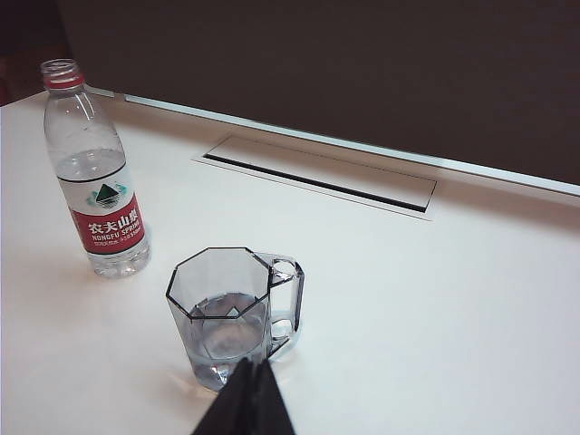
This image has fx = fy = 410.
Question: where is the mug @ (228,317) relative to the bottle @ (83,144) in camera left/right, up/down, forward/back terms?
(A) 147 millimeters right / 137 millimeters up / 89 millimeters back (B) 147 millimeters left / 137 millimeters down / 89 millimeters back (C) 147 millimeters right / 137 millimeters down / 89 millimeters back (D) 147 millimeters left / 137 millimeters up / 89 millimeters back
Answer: C

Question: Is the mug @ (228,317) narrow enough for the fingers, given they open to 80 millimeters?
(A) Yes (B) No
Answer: B

